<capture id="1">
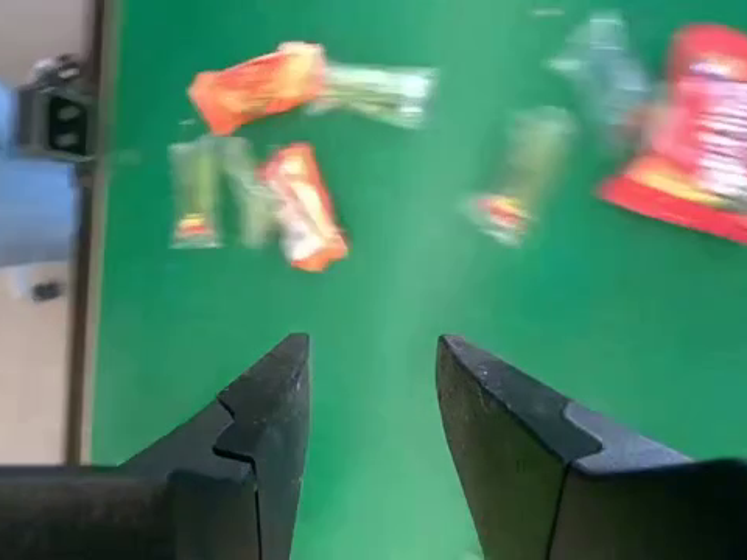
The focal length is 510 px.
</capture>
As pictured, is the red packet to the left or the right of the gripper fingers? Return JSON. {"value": "right"}
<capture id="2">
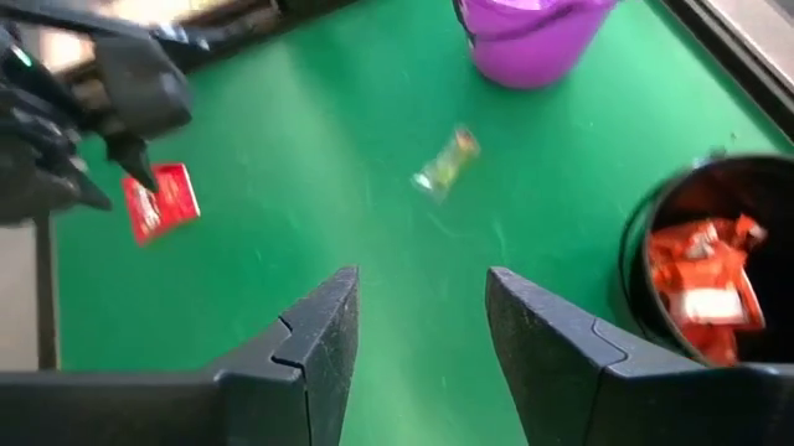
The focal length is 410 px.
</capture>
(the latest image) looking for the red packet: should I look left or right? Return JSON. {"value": "left"}
